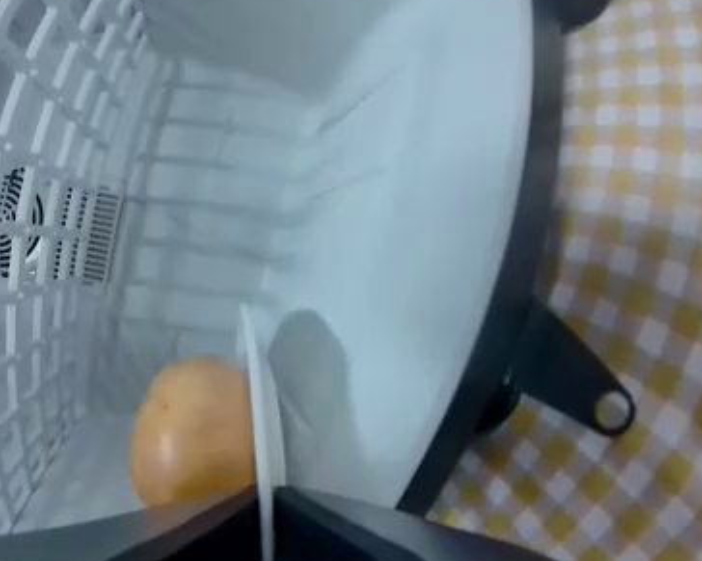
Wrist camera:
Prompt: Tell me the distance from the viewpoint to the spot at column 483, row 284.
(A) 122 mm
(B) 86 mm
Response: B

Prompt: Compared with the food at column 193, row 434, is the spot at column 137, row 222 closer to the camera?
(A) No
(B) Yes
Response: A

Prompt: Depth check: which is nearer the camera, the spot at column 116, row 282 or the spot at column 477, row 515?
(A) the spot at column 477, row 515
(B) the spot at column 116, row 282
Response: A

Prompt: Work out how far the spot at column 305, row 105 is from the camera's viewpoint.
(A) 103 mm
(B) 161 mm
(C) 251 mm
Response: C

Prompt: Distance of the spot at column 450, row 234 from the lens?
(A) 56 mm
(B) 99 mm
Response: B

Prompt: Tell me the distance from the viewpoint to the spot at column 53, row 446.
(A) 117 mm
(B) 231 mm
(C) 164 mm
Response: A

Prompt: How far would I have to move to get from the spot at column 483, row 284 to the food at column 193, row 434 in a straight line?
(A) 117 mm
(B) 167 mm
Response: A

Prompt: Measure the straight-line distance from the spot at column 477, row 515 to the spot at column 53, row 446.
(A) 157 mm
(B) 497 mm
(C) 279 mm
(D) 886 mm
Response: C

